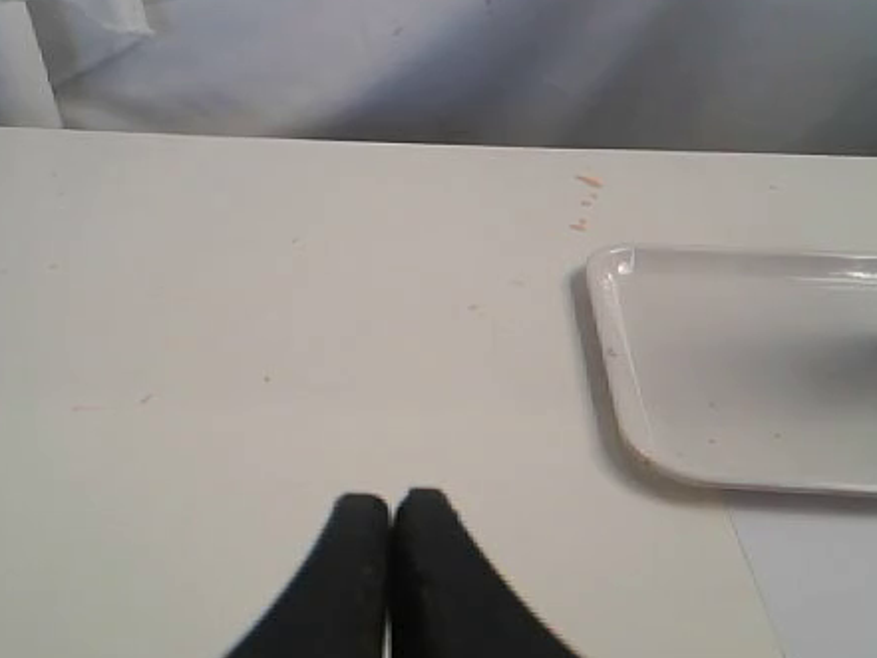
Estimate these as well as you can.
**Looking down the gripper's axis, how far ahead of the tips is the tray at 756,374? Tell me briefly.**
That'd be 0.334 m.

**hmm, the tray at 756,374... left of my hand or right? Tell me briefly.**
My answer: right.

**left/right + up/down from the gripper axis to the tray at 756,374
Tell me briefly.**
You'd move 0.176 m to the right and 0.109 m down.

